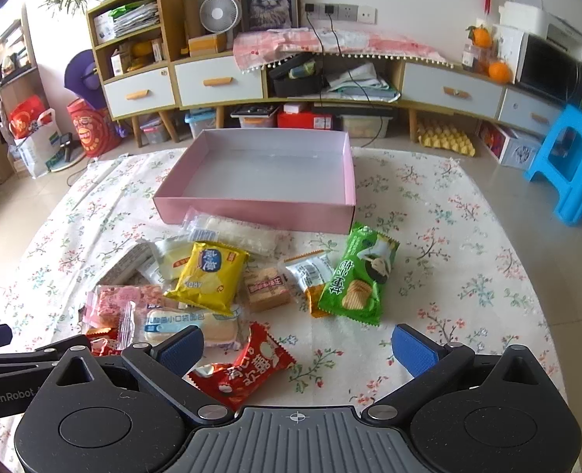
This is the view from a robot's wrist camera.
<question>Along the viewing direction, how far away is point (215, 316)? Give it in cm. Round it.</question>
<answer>24 centimeters</answer>
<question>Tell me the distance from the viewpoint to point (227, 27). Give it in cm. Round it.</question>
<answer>95 centimeters</answer>
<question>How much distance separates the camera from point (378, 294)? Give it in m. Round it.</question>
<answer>0.25 meters</answer>
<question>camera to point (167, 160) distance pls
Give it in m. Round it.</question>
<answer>0.49 meters</answer>
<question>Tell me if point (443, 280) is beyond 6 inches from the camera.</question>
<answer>yes</answer>
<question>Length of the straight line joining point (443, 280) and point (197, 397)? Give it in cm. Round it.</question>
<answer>30 centimeters</answer>
